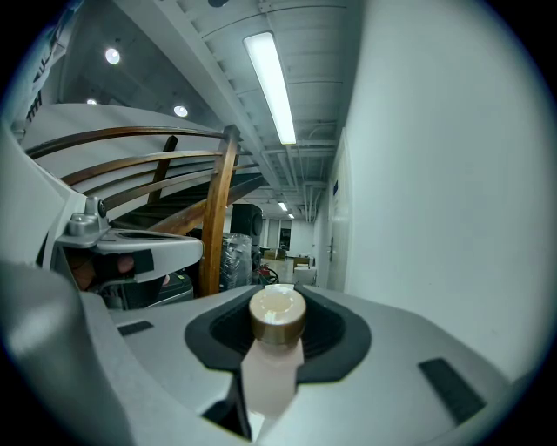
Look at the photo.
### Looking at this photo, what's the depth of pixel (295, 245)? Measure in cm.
~449.6 cm

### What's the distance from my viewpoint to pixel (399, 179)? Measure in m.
~0.339 m

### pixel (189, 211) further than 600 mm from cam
Yes

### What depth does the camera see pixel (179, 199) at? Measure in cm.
~137.2 cm

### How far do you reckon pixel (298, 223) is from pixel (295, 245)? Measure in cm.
~76.9 cm

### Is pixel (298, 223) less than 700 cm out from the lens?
Yes

